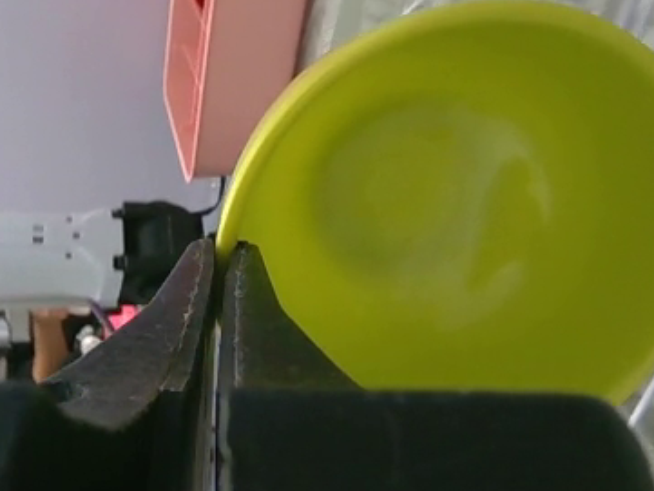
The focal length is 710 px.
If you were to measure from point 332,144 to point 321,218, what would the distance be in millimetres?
20

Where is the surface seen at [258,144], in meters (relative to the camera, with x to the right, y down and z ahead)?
(-0.014, -0.020, 0.138)

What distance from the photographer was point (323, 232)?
0.185 metres

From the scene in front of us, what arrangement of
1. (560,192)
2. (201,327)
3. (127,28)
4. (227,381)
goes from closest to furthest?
1. (227,381)
2. (201,327)
3. (560,192)
4. (127,28)

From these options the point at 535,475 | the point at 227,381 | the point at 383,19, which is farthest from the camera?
the point at 383,19

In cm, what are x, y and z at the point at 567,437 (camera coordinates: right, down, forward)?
(1.1, 0.9, 3.4)

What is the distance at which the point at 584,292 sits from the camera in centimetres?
18.3

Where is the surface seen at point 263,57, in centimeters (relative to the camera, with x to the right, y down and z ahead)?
(-5.4, -16.0, 59.1)

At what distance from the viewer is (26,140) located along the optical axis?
81.7 centimetres

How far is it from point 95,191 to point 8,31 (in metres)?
0.231

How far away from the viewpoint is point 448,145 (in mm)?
180

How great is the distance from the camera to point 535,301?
0.617ft

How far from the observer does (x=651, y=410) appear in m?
0.262

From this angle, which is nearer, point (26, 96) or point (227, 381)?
point (227, 381)

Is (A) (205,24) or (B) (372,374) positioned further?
(A) (205,24)

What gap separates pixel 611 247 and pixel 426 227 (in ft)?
0.143

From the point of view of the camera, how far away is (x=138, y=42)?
0.787 m

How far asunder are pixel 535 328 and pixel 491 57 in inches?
2.76

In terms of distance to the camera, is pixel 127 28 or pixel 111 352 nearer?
pixel 111 352

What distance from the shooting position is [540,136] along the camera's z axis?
175 millimetres

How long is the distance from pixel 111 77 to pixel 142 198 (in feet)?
0.584

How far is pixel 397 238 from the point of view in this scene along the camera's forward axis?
189mm

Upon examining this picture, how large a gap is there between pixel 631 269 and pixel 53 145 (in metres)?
0.780
